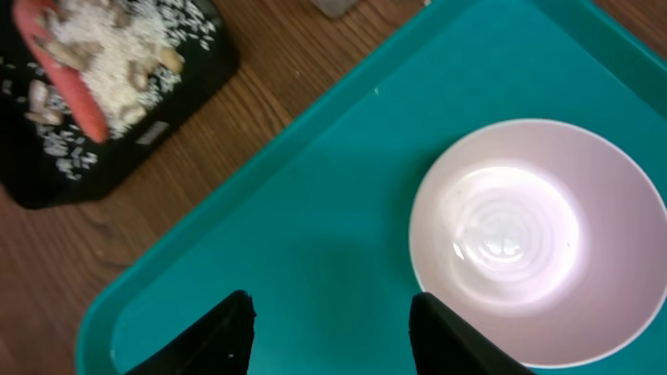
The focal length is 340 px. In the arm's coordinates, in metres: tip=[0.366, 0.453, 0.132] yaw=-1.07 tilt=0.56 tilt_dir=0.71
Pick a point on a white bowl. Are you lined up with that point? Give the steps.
White bowl: at (538, 222)
Spot straight below the gripper: (356, 261)
Gap right in the picture: about 0.114 m
Gap up in the picture: about 0.027 m
Picture right, in the arm's axes = (cos(yaw), sin(yaw)) = (cos(-1.07), sin(-1.07)) = (0.480, -0.877)
Picture up, in the arm's axes = (-sin(yaw), cos(yaw)) = (0.877, 0.480)
Move = gap right * picture right + gap up * picture up = 0.114 * (0.480, -0.877) + 0.027 * (0.877, 0.480) = (0.078, -0.087) m
Goal = tip + move = (0.366, 0.453) + (0.078, -0.087) = (0.444, 0.366) m
Distance to move = sqrt(0.078^2 + (-0.087)^2) = 0.117 m
Lined up (within 0.02 m)? 0.117 >= 0.02, so no
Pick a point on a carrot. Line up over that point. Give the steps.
Carrot: at (64, 76)
Spot straight below the gripper: (356, 261)
Gap right in the picture: about -0.219 m
Gap up in the picture: about 0.133 m
Picture right, in the arm's axes = (cos(yaw), sin(yaw)) = (cos(-1.07), sin(-1.07)) = (0.480, -0.877)
Picture up, in the arm's axes = (-sin(yaw), cos(yaw)) = (0.877, 0.480)
Move = gap right * picture right + gap up * picture up = -0.219 * (0.480, -0.877) + 0.133 * (0.877, 0.480) = (0.012, 0.256) m
Goal = tip + move = (0.366, 0.453) + (0.012, 0.256) = (0.378, 0.709) m
Distance to move = sqrt(0.012^2 + 0.256^2) = 0.256 m
Already lined up (within 0.02 m)? 0.256 >= 0.02, so no
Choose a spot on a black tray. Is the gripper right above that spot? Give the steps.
Black tray: at (43, 185)
Spot straight below the gripper: (356, 261)
Gap right in the picture: about -0.237 m
Gap up in the picture: about 0.051 m
Picture right, in the arm's axes = (cos(yaw), sin(yaw)) = (cos(-1.07), sin(-1.07)) = (0.480, -0.877)
Picture up, in the arm's axes = (-sin(yaw), cos(yaw)) = (0.877, 0.480)
Move = gap right * picture right + gap up * picture up = -0.237 * (0.480, -0.877) + 0.051 * (0.877, 0.480) = (-0.069, 0.232) m
Goal = tip + move = (0.366, 0.453) + (-0.069, 0.232) = (0.297, 0.685) m
Distance to move = sqrt((-0.069)^2 + 0.232^2) = 0.242 m
Lined up (within 0.02 m)? 0.242 >= 0.02, so no
